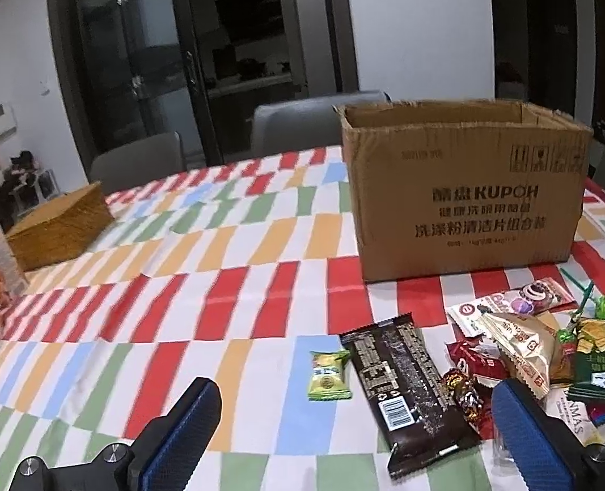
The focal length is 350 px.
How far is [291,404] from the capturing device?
236mm

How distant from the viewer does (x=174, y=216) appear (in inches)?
23.82

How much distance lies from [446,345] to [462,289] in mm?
87

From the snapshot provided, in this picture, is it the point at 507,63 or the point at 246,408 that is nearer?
the point at 246,408

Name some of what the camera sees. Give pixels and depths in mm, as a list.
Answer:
- cardboard box [465,193]: 271 mm
- woven box [61,230]: 545 mm
- table [258,261]: 411 mm

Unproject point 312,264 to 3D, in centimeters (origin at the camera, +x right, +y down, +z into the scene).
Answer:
(1.1, 2.1, 38.4)

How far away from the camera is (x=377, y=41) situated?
1.235m

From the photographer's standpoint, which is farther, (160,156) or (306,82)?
(306,82)

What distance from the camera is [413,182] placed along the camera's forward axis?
0.890 ft

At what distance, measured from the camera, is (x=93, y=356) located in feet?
1.060

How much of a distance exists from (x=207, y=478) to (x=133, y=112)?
191.3cm

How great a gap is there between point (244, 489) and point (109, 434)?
140 mm

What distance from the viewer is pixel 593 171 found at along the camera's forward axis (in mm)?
1832

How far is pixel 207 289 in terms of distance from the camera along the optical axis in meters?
0.384

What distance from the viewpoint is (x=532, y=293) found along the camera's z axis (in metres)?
0.261

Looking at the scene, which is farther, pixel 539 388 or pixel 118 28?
pixel 118 28

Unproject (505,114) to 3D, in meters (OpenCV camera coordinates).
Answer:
(0.239, -0.169, 0.353)

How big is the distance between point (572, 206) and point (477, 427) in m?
0.233
